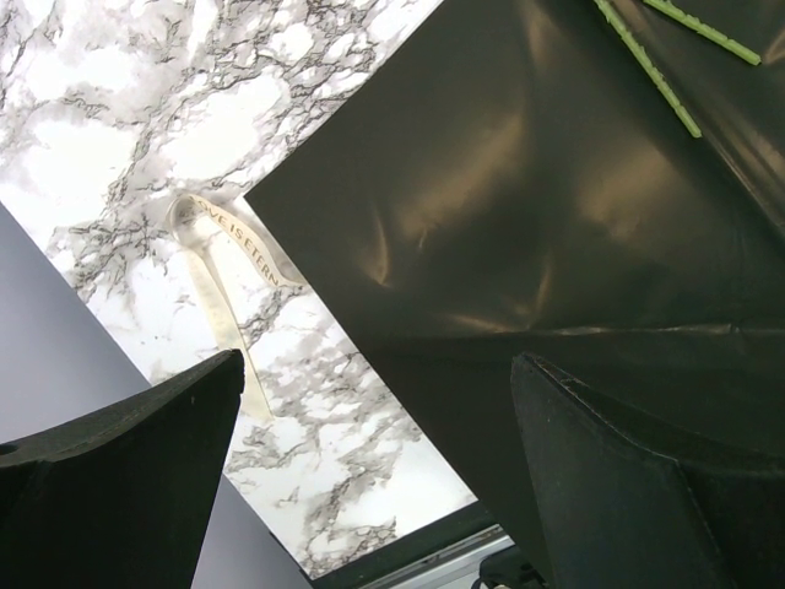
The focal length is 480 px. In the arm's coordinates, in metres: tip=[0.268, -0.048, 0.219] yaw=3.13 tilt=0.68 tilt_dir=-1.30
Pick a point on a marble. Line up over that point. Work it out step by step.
Marble: at (137, 103)
Where the gripper would land: (446, 267)
Gap right in the picture ≈ -0.240 m
Gap up in the picture ≈ 0.116 m
Picture right, in the arm's axes = (cos(yaw), sin(yaw)) = (cos(3.13), sin(3.13)) = (-1.000, 0.012)
Picture up, in the arm's axes = (-sin(yaw), cos(yaw)) = (-0.012, -1.000)
Move = gap right · picture right + gap up · picture up = -0.240 · (-1.000, 0.012) + 0.116 · (-0.012, -1.000) = (0.239, -0.119) m
Target = tip + move = (0.268, -0.048) + (0.239, -0.119) = (0.507, -0.167) m
Length of the move = √(0.239² + (-0.119)²) = 0.267 m
Lined up before the move (within 0.02 m)? 0.267 ≥ 0.02, so no
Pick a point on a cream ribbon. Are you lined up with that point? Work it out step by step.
Cream ribbon: at (205, 276)
Where the gripper would land: (446, 267)
Gap right in the picture ≈ -0.199 m
Gap up in the picture ≈ -0.017 m
Picture right, in the arm's axes = (cos(yaw), sin(yaw)) = (cos(3.13), sin(3.13)) = (-1.000, 0.012)
Picture up, in the arm's axes = (-sin(yaw), cos(yaw)) = (-0.012, -1.000)
Move = gap right · picture right + gap up · picture up = -0.199 · (-1.000, 0.012) + (-0.017) · (-0.012, -1.000) = (0.199, 0.015) m
Target = tip + move = (0.268, -0.048) + (0.199, 0.015) = (0.467, -0.033) m
Length of the move = √(0.199² + 0.015²) = 0.200 m
Lined up (within 0.02 m)? 0.200 ≥ 0.02, so no
